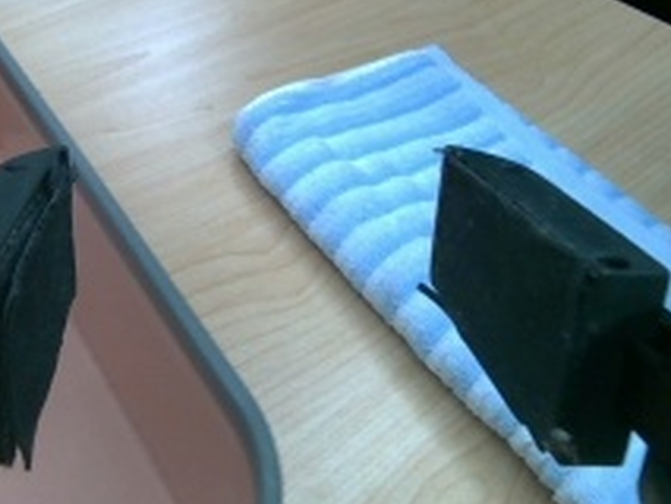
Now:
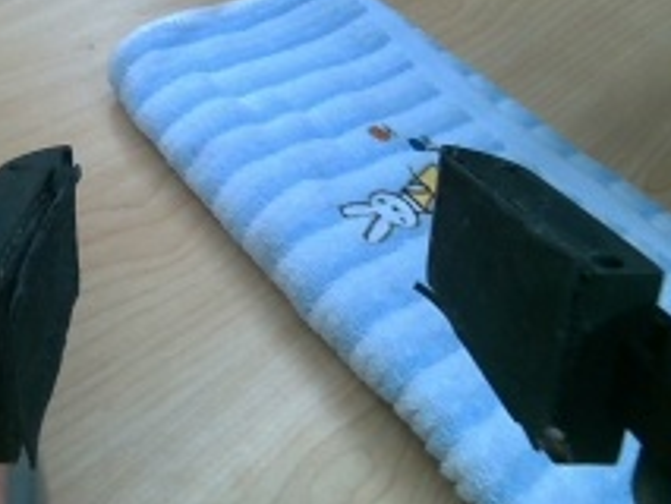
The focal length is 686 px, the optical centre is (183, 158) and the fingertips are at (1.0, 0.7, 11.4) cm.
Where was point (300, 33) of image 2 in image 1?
[402, 104]
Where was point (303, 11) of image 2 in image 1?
[404, 84]
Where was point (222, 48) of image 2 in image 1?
[334, 116]
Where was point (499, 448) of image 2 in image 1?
[610, 481]
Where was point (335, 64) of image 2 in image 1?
[434, 133]
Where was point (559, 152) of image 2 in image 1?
[642, 222]
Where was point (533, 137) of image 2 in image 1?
[618, 207]
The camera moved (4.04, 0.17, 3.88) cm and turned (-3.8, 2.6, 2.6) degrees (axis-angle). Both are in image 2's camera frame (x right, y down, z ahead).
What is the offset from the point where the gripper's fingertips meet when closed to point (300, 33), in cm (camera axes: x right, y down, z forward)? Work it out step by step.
In image 1: (402, 104)
Lens distortion: small
With the camera's turn undone = (402, 104) rotated by (3.8, -2.6, -2.6) degrees = (366, 50)
Disparity in x = 366 − 300 = 66 px
Pixels from centre = 366 − 183 = 183 px
Depth = (focal length × move right − pixels from centre × move ahead) ÷ disparity = (686 × 4.04 − 183 × 3.88) ÷ 66 = (2771.44 − 710.04) ÷ 66 = 2061.4 ÷ 66 = 31.2 cm
Right of the camera = (x − centre x) × depth ÷ focal length = (300 − 183) × 31.2 ÷ 686 = 5.3 cm
Down from the camera = (y − centre y) × depth ÷ focal length = (33 − 158) × 31.2 ÷ 686 = -5.7 cm
From the fingertips = (right, down, depth) − fingertips = (5.3, -5.7, 31.2) − (1.0, 0.7, 11.4) = (4.3, -6.4, 19.8) cm
Would closing now pinch that exact spot? no
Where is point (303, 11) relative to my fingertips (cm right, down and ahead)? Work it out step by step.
In image 1: (404, 84)
Lens distortion: small
With the camera's turn undone = (404, 84) rotated by (3.8, -2.6, -2.6) degrees = (368, 30)
Disparity in x = 368 − 303 = 65 px
Pixels from centre = 368 − 183 = 185 px
Depth = (focal length × move right − pixels from centre × move ahead) ÷ disparity = (686 × 4.04 − 185 × 3.88) ÷ 65 = (2771.44 − 717.8) ÷ 65 = 2053.64 ÷ 65 = 31.6 cm
Right of the camera = (x − centre x) × depth ÷ focal length = (303 − 183) × 31.6 ÷ 686 = 5.5 cm
Down from the camera = (y − centre y) × depth ÷ focal length = (11 − 158) × 31.6 ÷ 686 = -6.8 cm
From the fingertips = (right, down, depth) − fingertips = (5.5, -6.8, 31.6) − (1.0, 0.7, 11.4) = (4.5, -7.5, 20.2) cm
Would closing now pinch that exact spot? no
